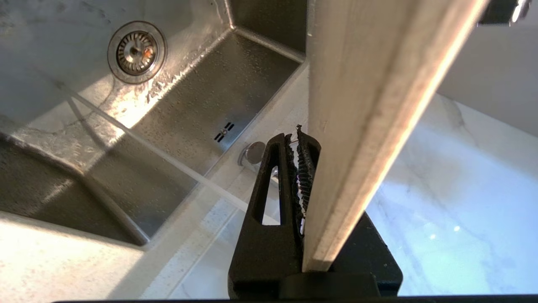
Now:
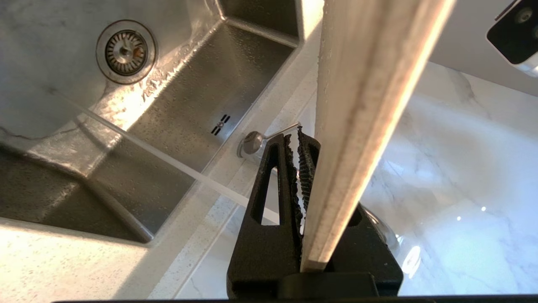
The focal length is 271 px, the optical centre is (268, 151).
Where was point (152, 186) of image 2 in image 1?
[151, 188]
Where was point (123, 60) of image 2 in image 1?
[132, 60]
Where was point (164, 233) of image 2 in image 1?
[160, 237]
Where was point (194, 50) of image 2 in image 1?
[201, 56]
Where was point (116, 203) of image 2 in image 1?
[112, 203]
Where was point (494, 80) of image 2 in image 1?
[483, 111]
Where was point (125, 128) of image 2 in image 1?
[128, 127]
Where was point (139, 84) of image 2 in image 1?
[145, 84]
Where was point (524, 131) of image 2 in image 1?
[507, 160]
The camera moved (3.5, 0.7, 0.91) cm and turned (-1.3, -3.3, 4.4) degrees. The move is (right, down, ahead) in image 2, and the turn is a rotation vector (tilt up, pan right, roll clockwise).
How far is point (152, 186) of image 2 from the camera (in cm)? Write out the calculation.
Same point in image 1: (151, 188)
Lens distortion: small
Corrected for the turn = (151, 188) rotated by (1.3, 3.3, -4.4) degrees = (172, 189)
Shift in x = 172 − 152 = 20 px
Pixels from centre = 172 − 268 = -96 px
Depth = (focal length × move right − pixels from centre × move ahead) ÷ shift = (271 × 3.5 − (-96) × 0.91) ÷ 20 = (948.5 − (-87.36)) ÷ 20 = 1035.86 ÷ 20 = 51.8 cm
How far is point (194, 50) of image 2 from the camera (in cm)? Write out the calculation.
Same point in image 1: (201, 56)
Lens distortion: small
Corrected for the turn = (201, 56) rotated by (1.3, 3.3, -4.4) degrees = (210, 55)
Shift in x = 210 − 194 = 16 px
Pixels from centre = 210 − 268 = -58 px
Depth = (focal length × move right − pixels from centre × move ahead) ÷ shift = (271 × 3.5 − (-58) × 0.91) ÷ 16 = (948.5 − (-52.78)) ÷ 16 = 1001.28 ÷ 16 = 62.6 cm
